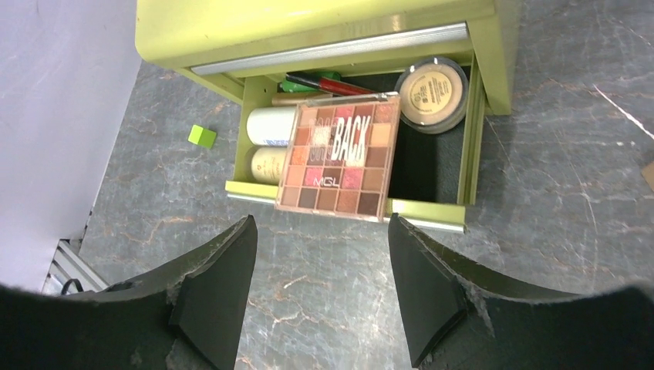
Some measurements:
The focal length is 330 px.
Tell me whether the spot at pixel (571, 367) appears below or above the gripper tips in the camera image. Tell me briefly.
The spot at pixel (571, 367) appears below the gripper tips in the camera image.

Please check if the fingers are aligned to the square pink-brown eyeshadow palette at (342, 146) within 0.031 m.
No.

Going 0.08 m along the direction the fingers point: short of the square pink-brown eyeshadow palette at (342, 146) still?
Yes.

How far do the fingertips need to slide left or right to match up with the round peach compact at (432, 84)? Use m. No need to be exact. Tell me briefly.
0.09 m right, more or less.

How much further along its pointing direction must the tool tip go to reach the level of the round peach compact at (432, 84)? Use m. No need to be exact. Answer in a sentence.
I'd say 0.16 m.

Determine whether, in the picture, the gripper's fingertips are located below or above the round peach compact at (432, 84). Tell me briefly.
In the picture, the gripper's fingertips are below the round peach compact at (432, 84).

